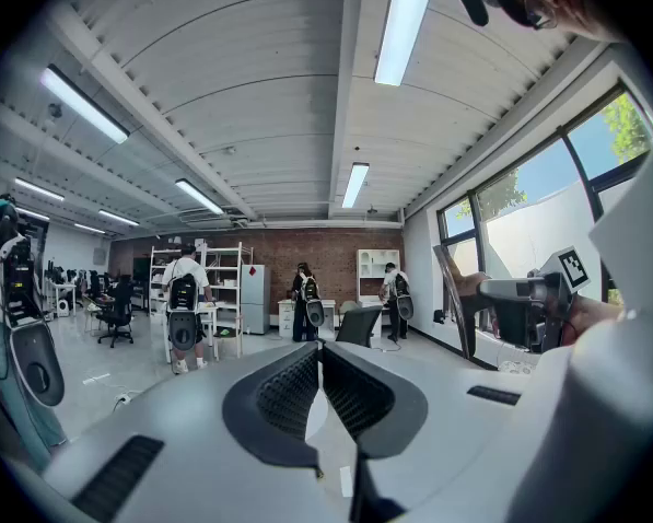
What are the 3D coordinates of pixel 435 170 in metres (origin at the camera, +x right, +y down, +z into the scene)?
(1.771, -1.471, 2.191)

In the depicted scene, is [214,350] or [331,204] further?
[331,204]

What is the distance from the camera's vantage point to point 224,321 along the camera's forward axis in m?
3.548

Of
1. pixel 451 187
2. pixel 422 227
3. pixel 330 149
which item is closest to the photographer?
pixel 330 149

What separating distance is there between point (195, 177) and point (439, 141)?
3.714m

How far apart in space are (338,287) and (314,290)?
117.9 cm

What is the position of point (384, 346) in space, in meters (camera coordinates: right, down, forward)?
(1.057, 1.542, 2.731)

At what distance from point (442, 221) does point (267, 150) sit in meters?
3.484

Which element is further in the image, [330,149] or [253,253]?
[253,253]

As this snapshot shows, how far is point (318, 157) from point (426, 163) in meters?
1.611

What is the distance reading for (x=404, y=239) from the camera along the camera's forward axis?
4.141m

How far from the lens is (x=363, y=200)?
11.189 ft

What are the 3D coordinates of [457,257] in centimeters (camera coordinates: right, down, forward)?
(256.0, -7.1, 274.8)

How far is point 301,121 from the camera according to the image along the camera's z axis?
1473 mm

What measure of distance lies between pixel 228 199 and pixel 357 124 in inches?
99.95

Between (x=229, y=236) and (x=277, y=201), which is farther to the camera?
(x=229, y=236)

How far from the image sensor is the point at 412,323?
11.432ft

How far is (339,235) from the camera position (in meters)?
4.094

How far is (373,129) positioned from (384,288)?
2775 mm

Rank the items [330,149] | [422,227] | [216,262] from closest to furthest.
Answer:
[330,149], [422,227], [216,262]

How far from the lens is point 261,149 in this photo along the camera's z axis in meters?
1.846

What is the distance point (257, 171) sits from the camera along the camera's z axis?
7.556ft

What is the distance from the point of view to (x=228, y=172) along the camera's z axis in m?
2.222
